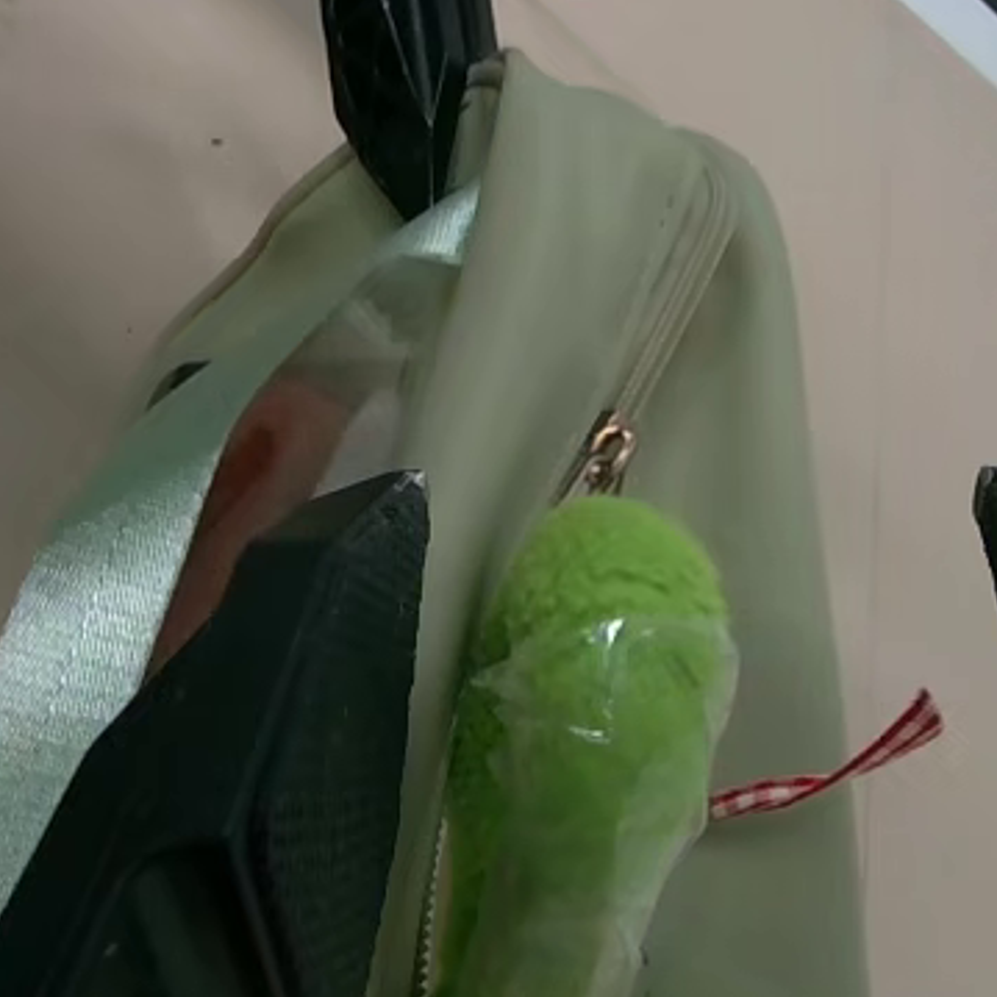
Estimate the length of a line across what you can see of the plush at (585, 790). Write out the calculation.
Real span ≈ 2.6 cm
Edge pixels: (449, 760), (707, 818)
Span in the image = √((707 − 449)² + (818 − 760)²) = 264 px
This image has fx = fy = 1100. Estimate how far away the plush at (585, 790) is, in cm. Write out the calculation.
Distance = focal length × real span ÷ span in the image = 1100 × 2.6 ÷ 264 = 10.8 cm
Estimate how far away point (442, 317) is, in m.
0.136
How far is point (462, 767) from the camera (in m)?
0.105
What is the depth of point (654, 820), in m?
0.101
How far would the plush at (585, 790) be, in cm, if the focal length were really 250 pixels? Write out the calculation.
Distance = focal length × real span ÷ span in the image = 250 × 2.6 ÷ 264 = 2.5 cm
